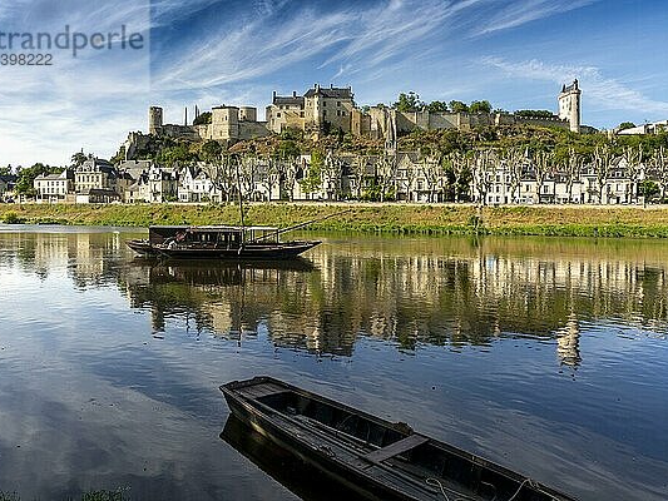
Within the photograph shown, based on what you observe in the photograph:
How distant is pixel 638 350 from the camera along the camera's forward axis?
21.9m

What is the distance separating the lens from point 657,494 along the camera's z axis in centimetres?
1168

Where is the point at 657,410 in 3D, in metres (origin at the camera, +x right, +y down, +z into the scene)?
(7.69, 3.80, 15.92)

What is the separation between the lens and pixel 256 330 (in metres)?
24.2

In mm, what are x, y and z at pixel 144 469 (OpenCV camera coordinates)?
(-3474, 4016, 12344)

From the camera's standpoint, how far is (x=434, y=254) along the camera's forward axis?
53.1 metres

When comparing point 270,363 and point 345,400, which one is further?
point 270,363

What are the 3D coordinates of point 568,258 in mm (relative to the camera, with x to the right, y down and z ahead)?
(17714, 620, 50667)

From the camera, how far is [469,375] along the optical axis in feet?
60.8

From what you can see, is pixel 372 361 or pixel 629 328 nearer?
pixel 372 361

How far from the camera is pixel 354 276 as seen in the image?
1559 inches

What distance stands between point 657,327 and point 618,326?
145 centimetres

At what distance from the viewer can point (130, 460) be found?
12.7 metres

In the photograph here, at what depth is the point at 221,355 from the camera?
66.8 feet

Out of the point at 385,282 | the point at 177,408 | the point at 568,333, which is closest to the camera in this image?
the point at 177,408

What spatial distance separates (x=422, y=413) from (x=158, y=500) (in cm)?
646

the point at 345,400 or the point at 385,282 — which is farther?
the point at 385,282

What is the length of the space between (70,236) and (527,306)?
5838cm

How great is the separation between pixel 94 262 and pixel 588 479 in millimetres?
40867

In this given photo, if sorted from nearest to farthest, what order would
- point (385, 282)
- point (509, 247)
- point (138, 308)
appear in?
point (138, 308) < point (385, 282) < point (509, 247)

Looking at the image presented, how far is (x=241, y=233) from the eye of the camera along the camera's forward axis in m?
50.0

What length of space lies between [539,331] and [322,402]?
13.7 m

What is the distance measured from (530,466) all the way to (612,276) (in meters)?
31.0
